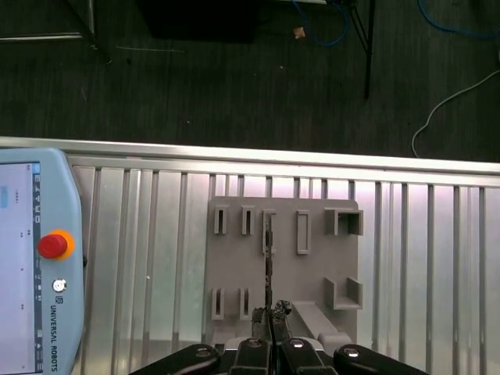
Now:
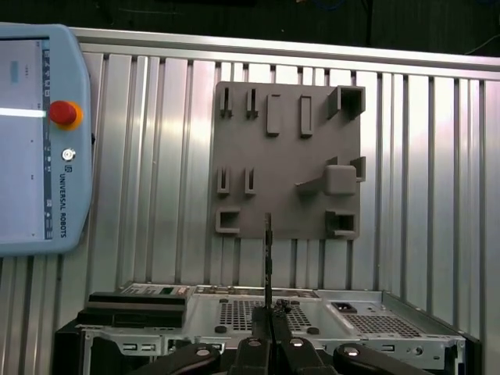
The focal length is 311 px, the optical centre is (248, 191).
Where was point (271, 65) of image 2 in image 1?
[267, 176]
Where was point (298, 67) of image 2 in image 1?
[295, 177]
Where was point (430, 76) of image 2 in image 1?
[429, 184]
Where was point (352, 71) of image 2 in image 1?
[350, 180]
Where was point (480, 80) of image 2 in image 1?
[480, 187]
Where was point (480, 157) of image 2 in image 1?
[479, 267]
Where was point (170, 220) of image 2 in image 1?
[164, 339]
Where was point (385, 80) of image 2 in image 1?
[384, 189]
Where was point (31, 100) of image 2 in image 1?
[21, 226]
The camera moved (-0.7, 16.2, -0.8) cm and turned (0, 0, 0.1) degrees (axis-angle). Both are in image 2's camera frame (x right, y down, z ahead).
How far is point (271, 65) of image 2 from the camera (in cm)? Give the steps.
In image 1: (267, 176)
Lens distortion: small
Corrected for the turn = (267, 176) rotated by (0, 0, -0.1) degrees = (267, 176)
Shift in y = 176 - 65 = 111 px
Pixels from centre = 176 - 191 = -15 px
Depth = (focal length × move down - pixels from centre × move ahead) / shift = (311 × 16.2 - (-15) × (-0.8)) / 111 = (5038.2 - 12) / 111 = 5026.2 / 111 = 45.3 cm
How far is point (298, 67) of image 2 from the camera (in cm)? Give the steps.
In image 1: (295, 177)
Lens distortion: small
Corrected for the turn = (295, 177) rotated by (0, 0, -0.1) degrees = (295, 177)
Shift in y = 177 - 67 = 110 px
Pixels from centre = 177 - 191 = -14 px
Depth = (focal length × move down - pixels from centre × move ahead) / shift = (311 × 16.2 - (-14) × (-0.8)) / 110 = (5038.2 - 11.2) / 110 = 5027 / 110 = 45.7 cm
